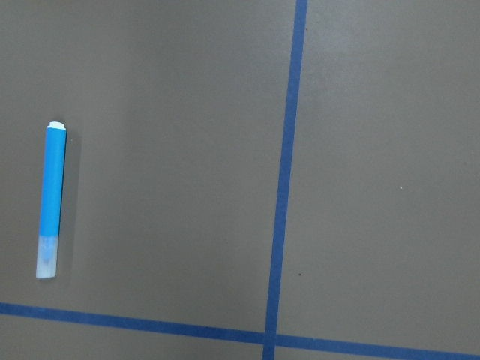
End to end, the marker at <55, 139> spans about 135mm.
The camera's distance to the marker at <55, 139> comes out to 297mm.
